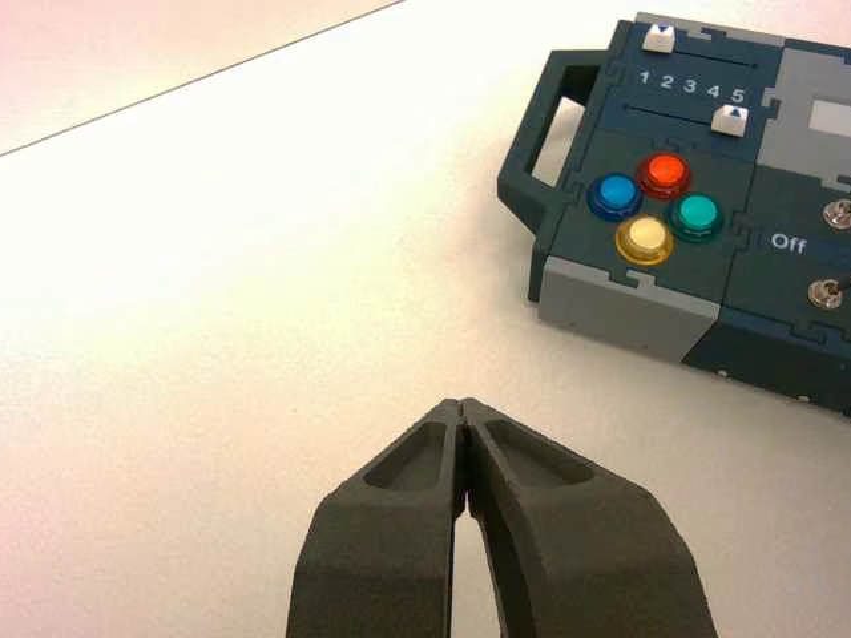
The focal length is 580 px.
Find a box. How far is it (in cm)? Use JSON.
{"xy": [791, 265], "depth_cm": 32.7}
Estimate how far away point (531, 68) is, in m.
0.518
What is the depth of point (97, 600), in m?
0.388
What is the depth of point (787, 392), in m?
0.365
